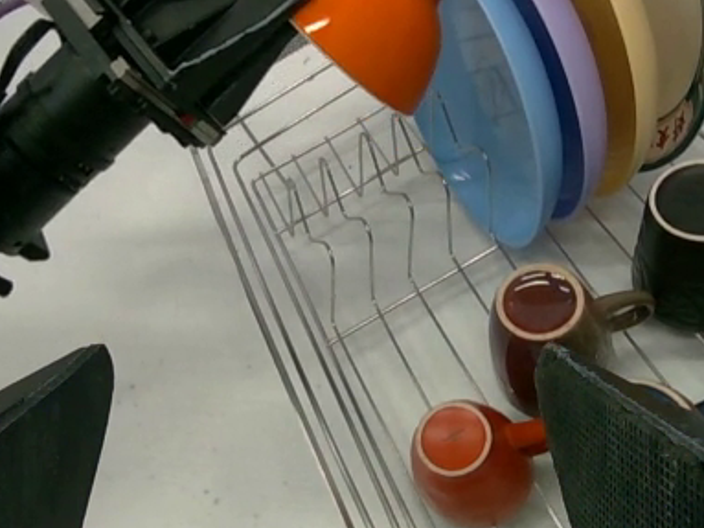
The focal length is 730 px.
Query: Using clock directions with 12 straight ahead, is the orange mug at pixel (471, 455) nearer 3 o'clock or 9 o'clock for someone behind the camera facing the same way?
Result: 3 o'clock
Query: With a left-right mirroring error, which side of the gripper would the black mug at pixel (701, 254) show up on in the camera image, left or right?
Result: left
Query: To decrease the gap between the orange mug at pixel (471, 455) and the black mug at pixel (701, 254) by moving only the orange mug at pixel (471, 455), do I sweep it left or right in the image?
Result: right
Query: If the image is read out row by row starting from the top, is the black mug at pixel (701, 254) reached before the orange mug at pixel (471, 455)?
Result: yes
